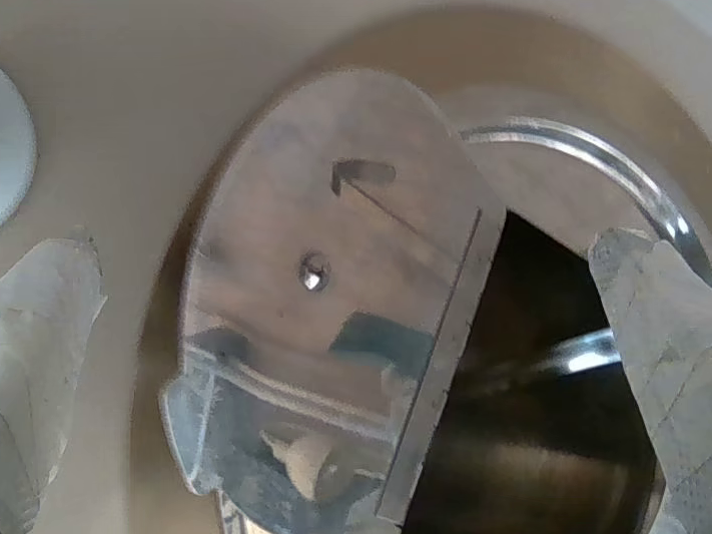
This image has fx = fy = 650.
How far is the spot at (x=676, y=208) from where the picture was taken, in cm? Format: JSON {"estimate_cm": 29.6}
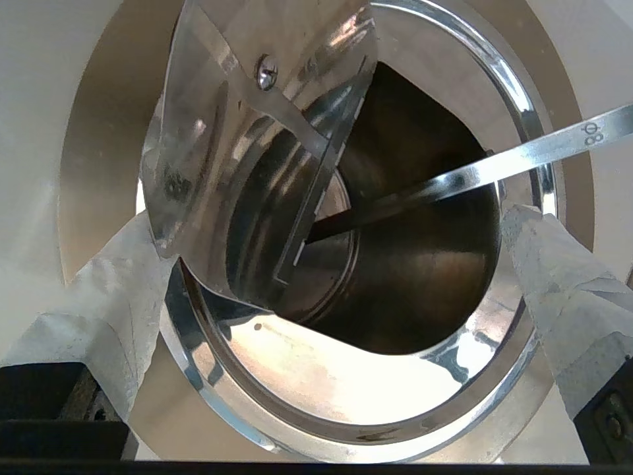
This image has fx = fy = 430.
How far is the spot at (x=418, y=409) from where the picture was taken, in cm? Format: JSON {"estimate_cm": 22.7}
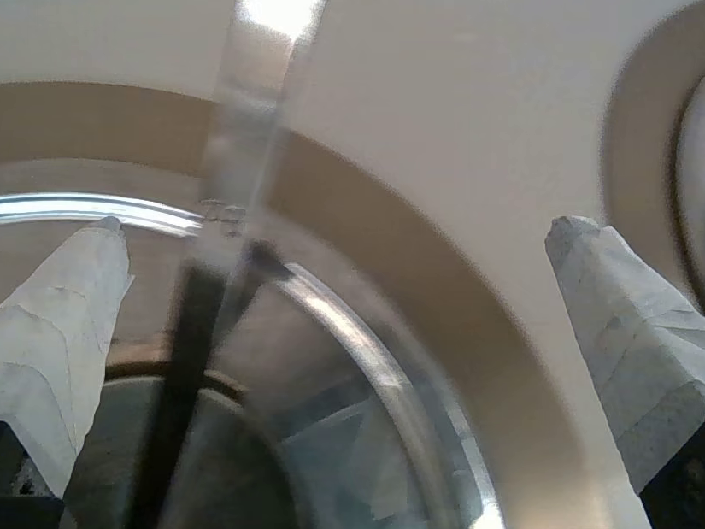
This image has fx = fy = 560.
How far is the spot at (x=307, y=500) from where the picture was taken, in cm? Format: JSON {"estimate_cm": 15.9}
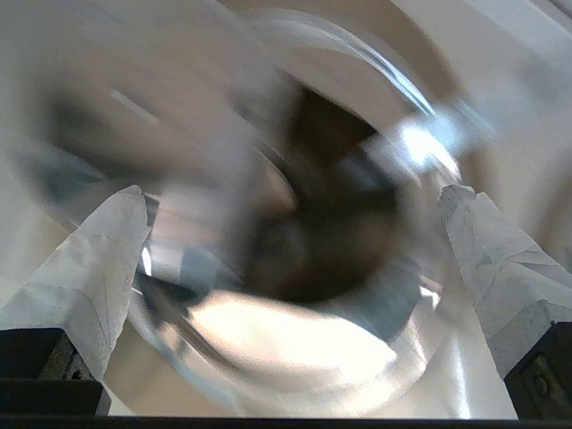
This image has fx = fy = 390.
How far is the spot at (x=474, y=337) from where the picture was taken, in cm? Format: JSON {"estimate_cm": 30.7}
